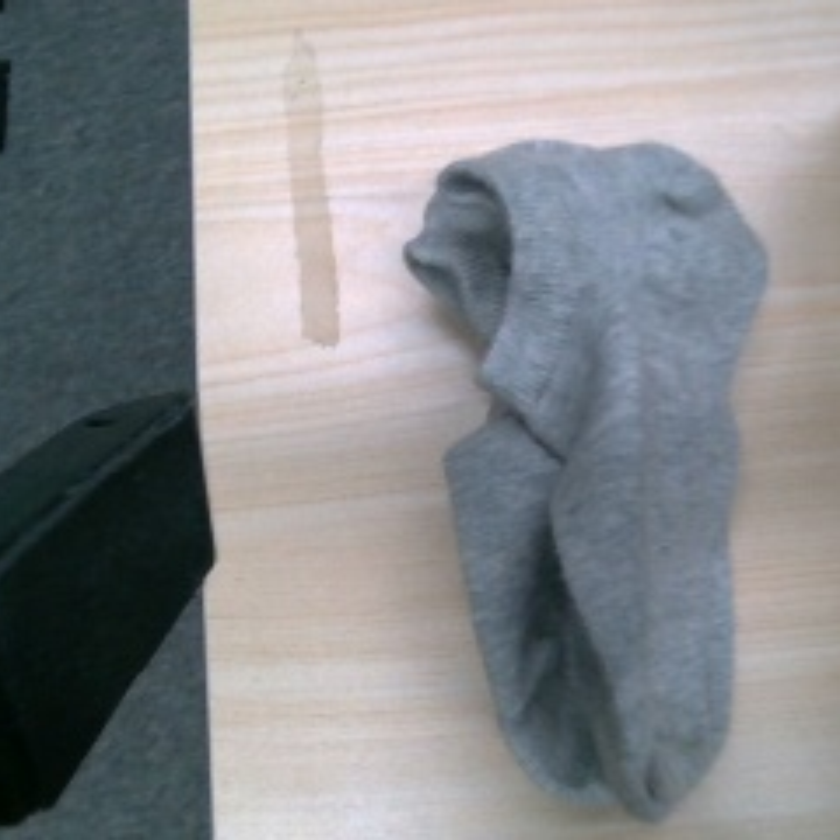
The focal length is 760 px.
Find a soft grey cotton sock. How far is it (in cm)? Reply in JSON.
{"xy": [586, 250], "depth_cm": 16.3}
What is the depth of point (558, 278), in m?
0.161
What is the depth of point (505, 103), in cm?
20.3
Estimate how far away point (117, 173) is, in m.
0.882
